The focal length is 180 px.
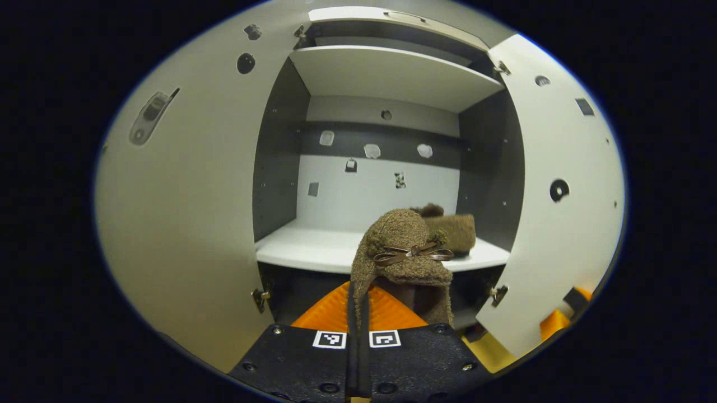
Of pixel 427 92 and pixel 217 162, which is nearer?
pixel 217 162

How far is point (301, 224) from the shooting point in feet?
1.529

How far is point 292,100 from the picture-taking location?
33.2 centimetres

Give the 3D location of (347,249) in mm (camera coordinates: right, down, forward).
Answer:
(-20, 85, 303)

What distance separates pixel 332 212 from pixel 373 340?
0.480m

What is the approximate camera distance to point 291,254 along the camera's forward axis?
0.252 m

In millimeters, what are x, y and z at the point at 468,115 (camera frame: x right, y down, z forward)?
(354, -334, 426)

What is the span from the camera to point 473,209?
17.14 inches

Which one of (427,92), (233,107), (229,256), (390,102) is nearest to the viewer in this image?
(233,107)

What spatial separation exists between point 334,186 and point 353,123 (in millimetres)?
221

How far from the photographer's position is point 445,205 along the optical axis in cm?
53.2

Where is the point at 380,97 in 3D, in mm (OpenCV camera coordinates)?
(69, -382, 455)

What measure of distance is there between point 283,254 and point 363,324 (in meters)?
0.209

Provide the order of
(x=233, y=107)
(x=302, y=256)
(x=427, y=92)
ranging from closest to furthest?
(x=233, y=107)
(x=302, y=256)
(x=427, y=92)

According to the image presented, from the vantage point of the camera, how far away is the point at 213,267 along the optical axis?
138mm

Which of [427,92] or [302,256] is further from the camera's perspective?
[427,92]

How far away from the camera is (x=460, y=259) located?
0.252m

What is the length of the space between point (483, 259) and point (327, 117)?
563mm

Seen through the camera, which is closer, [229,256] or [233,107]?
[233,107]

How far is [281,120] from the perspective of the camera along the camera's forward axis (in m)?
0.309

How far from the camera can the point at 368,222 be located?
1.779 ft

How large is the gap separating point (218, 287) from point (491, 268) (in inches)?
19.50

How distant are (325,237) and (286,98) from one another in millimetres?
357
